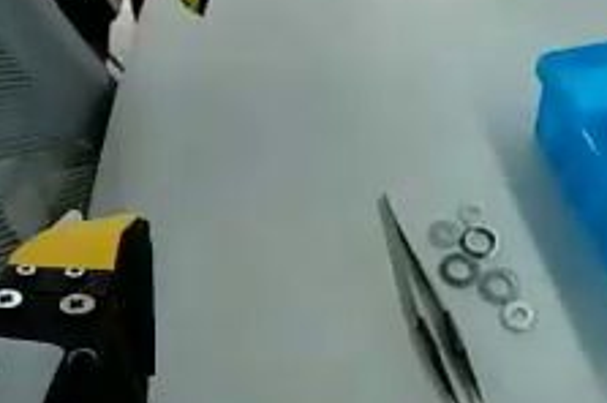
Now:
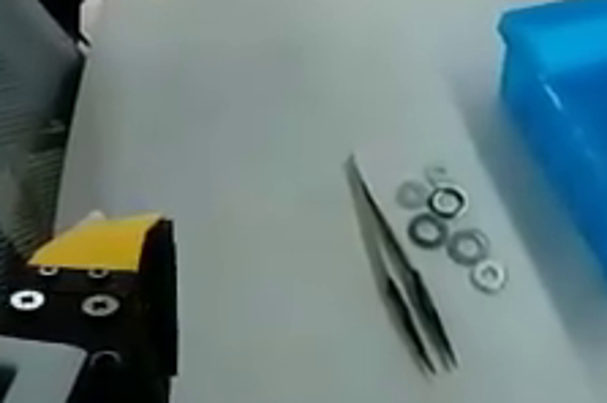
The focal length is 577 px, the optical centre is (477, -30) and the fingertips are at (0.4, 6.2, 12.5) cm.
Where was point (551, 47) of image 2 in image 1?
[587, 90]
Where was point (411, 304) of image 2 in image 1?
[440, 342]
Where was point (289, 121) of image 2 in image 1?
[323, 154]
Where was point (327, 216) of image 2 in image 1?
[357, 249]
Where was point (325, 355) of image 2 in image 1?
[351, 388]
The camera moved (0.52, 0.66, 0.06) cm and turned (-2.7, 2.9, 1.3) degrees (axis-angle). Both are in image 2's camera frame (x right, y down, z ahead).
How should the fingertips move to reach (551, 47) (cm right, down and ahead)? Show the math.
In image 1: (587, 90)
Lens distortion: too large to triangulate
Depth by eye ≈ 33.1 cm
Right of the camera = (x - centre x) · depth / focal length = (551 - 477) · 33.1 / 577 = 4.2 cm
Down from the camera = (y - centre y) · depth / focal length = (47 - (-30)) · 33.1 / 577 = 4.4 cm
Offset = (right, down, depth) - fingertips = (4.2, 4.4, 33.1) - (0.4, 6.2, 12.5) = (3.8, -1.8, 20.6) cm
Between the fingers? no
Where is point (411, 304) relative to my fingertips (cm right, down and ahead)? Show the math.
In image 1: (440, 342)
Lens distortion: too large to triangulate
Depth by eye ≈ 21.7 cm
Right of the camera ≈ -2.8 cm
Down from the camera ≈ 14.3 cm
Offset = (right, down, depth) - fingertips = (-2.8, 14.3, 21.7) - (0.4, 6.2, 12.5) = (-3.2, 8.1, 9.2) cm
Between the fingers? no
